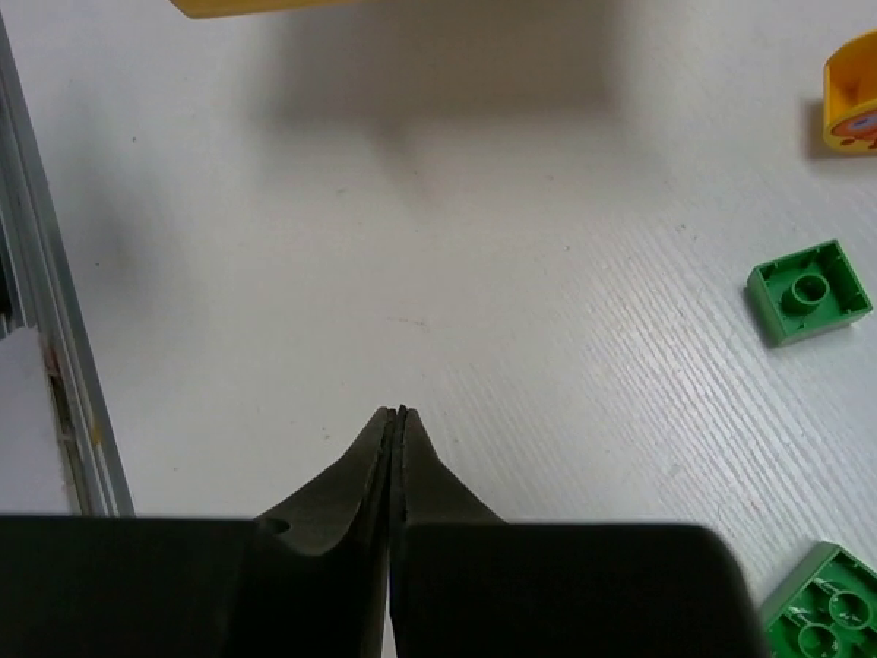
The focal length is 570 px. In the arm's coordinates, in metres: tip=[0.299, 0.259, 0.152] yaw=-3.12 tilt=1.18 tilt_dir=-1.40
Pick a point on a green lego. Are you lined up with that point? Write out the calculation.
Green lego: pixel (806, 293)
Going straight down, the gripper lands at: (499, 466)
Error right in the picture ≈ 0.133 m
Error up in the picture ≈ 0.067 m
Picture right, in the arm's axes = (cos(yaw), sin(yaw)) = (cos(-3.12), sin(-3.12)) = (-1.000, -0.022)
Picture up, in the arm's axes = (-sin(yaw), cos(yaw)) = (0.022, -1.000)
Move = error right × picture right + error up × picture up = 0.133 × (-1.000, -0.022) + 0.067 × (0.022, -1.000) = (-0.132, -0.070) m
New position = tip + move = (0.299, 0.259) + (-0.132, -0.070) = (0.167, 0.189) m
Distance to move = √((-0.132)² + (-0.070)²) = 0.149 m
Lined up (within 0.02 m)? 0.149 ≥ 0.02, so no
